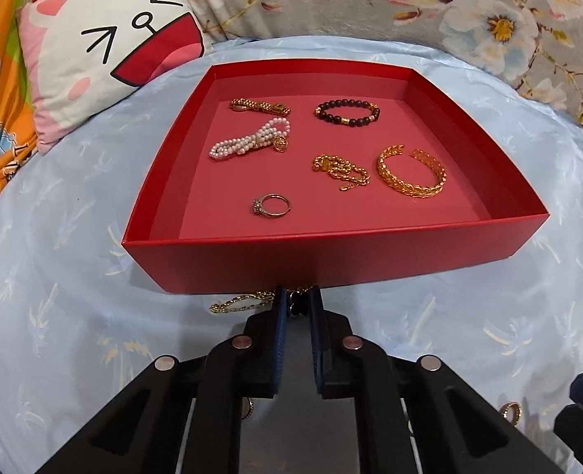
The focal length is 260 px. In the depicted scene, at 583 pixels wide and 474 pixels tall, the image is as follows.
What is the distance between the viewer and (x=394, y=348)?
113mm

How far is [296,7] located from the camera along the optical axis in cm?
33.3

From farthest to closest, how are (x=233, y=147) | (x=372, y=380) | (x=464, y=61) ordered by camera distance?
(x=464, y=61), (x=233, y=147), (x=372, y=380)

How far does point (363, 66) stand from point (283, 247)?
0.259 meters

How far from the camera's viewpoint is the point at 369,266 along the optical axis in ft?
0.384

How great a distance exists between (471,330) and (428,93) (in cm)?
24.2

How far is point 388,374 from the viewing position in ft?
0.205

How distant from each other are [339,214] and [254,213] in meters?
0.055

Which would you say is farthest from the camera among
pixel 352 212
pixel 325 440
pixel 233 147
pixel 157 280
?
pixel 233 147

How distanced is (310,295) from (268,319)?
0.026 metres

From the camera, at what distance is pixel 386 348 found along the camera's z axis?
0.114 m

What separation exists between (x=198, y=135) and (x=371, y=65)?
0.688ft

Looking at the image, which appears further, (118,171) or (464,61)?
(464,61)

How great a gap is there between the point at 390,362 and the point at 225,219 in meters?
0.127

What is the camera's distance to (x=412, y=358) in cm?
11.0

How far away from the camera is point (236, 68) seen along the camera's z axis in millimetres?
233

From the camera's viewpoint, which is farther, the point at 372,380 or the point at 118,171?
the point at 118,171

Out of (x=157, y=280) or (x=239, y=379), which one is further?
(x=157, y=280)

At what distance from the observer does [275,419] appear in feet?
0.312

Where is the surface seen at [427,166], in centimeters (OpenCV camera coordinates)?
(12.0, -6.2, 19.5)

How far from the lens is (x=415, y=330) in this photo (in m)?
0.118

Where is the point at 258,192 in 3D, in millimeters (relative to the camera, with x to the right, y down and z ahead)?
(-23, -31, 174)

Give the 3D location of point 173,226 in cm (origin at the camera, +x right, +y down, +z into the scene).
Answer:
(-7.2, -0.6, 14.3)
